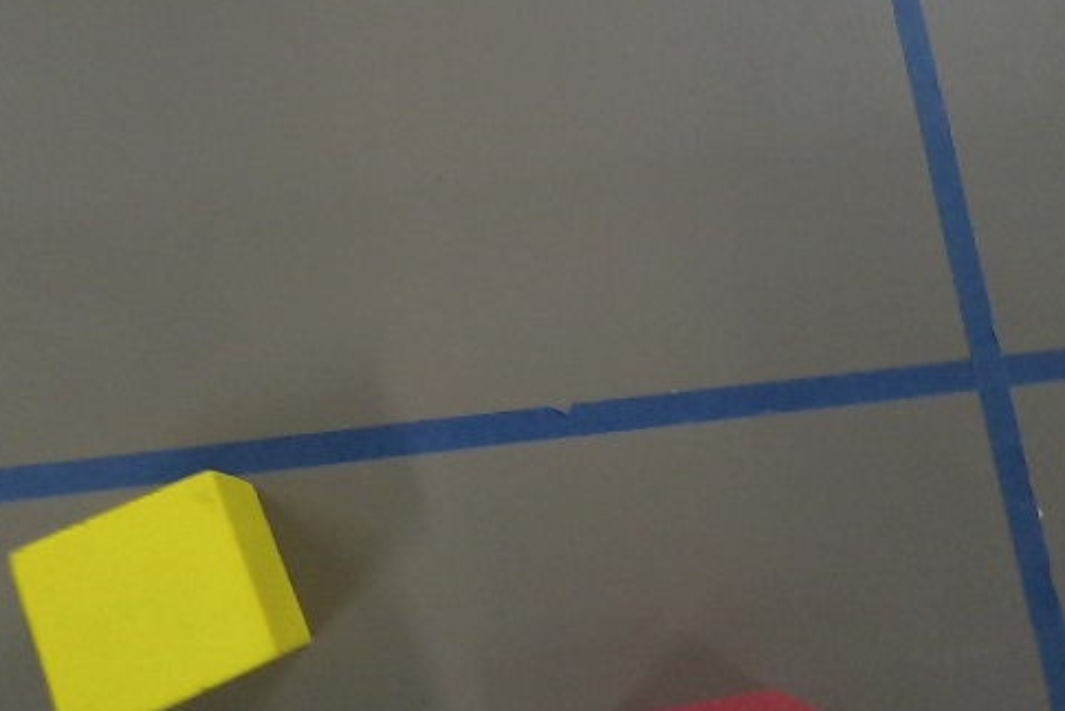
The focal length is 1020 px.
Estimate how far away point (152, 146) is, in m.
0.323
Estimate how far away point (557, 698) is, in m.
0.289
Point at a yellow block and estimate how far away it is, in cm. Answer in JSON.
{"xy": [157, 599], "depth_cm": 24.3}
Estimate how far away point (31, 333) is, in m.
0.307
